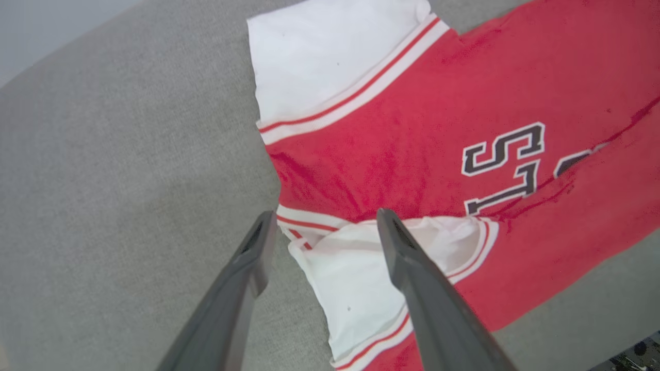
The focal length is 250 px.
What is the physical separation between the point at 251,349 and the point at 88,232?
176 millimetres

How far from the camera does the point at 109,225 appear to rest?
0.21m

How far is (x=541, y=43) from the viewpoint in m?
0.21

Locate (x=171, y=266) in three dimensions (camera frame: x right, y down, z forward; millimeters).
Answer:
(-128, 75, 204)

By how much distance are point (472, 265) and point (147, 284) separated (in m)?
0.27

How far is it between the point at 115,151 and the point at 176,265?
120mm

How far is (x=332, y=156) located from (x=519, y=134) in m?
0.15

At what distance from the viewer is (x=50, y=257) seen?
0.21 metres

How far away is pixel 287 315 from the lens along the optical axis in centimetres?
19.5

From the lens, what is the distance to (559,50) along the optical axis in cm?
20.9

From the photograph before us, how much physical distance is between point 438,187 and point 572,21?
0.662ft

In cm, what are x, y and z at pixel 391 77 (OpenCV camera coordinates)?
(5.3, -8.3, 21.0)

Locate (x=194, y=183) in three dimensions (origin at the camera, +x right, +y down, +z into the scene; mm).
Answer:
(-114, 6, 213)

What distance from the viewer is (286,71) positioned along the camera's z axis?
216 mm

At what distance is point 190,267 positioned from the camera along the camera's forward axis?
0.20 metres

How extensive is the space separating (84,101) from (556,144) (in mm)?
432

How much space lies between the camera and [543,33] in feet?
0.70

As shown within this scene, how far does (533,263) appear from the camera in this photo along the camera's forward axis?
196mm
